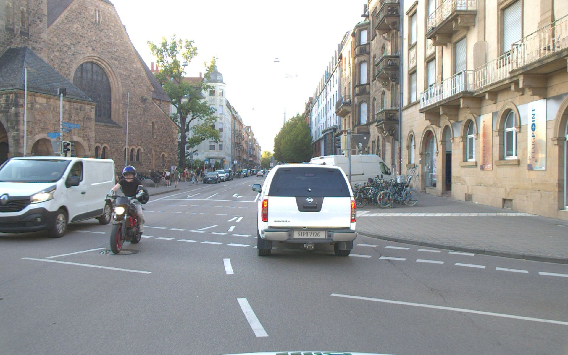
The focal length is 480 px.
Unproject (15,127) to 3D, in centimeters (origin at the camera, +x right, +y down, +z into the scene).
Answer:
(-1917, -312, 3351)

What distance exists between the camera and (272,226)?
27.4ft

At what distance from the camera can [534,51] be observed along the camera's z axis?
14524 mm

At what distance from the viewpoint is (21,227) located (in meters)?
11.2

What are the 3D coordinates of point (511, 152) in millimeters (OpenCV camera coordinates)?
(8722, -813, 18681)

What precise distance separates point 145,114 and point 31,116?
22.1m

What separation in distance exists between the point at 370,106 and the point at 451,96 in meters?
22.7

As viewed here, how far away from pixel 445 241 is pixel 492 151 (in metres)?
9.81

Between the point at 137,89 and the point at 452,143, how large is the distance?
41.2 m

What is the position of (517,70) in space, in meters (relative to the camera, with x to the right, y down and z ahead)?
(7.44, -3.21, 15.52)

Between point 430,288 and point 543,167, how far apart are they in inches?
437

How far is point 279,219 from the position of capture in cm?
826

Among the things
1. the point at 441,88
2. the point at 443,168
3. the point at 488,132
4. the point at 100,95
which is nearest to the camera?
the point at 488,132

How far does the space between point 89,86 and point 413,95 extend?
113 feet

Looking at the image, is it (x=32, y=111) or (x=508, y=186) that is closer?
(x=508, y=186)

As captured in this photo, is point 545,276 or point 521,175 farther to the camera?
point 521,175

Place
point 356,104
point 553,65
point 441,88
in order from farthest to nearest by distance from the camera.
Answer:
point 356,104
point 441,88
point 553,65

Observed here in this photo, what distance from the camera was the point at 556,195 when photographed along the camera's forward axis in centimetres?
1498

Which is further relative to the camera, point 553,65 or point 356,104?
point 356,104

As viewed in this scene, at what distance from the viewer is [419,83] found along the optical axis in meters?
29.1

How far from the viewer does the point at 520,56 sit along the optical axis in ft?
52.1

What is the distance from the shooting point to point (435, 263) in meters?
8.60

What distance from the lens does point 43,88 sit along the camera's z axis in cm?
3560
